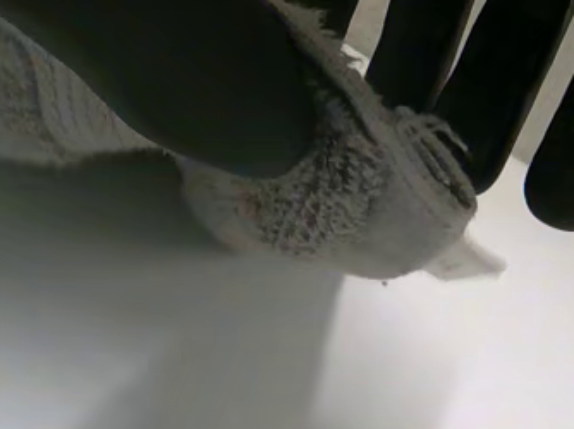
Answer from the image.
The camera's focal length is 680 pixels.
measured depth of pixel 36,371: 20.9 cm
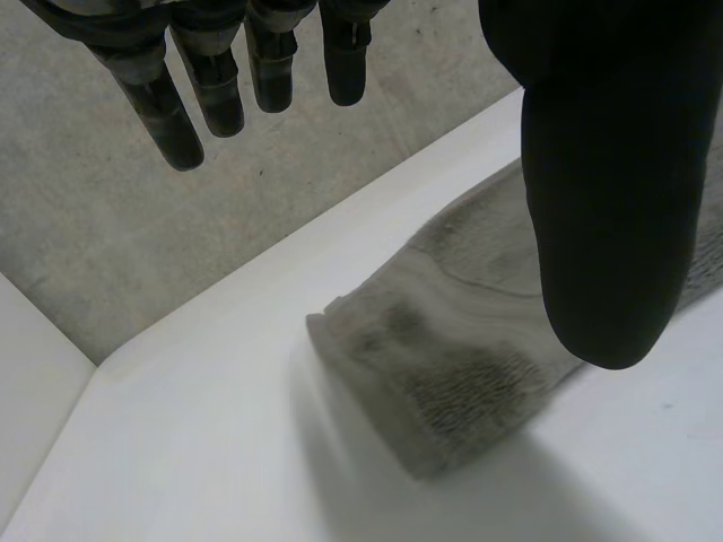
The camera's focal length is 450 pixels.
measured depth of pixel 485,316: 24.9 cm
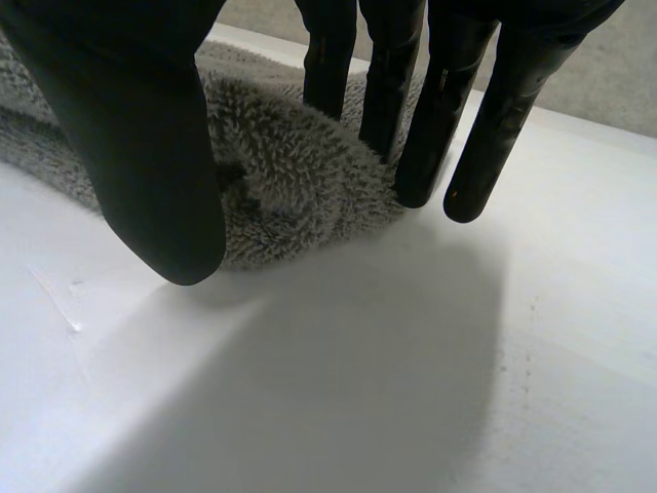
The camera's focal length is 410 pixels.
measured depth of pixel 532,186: 26.1 cm
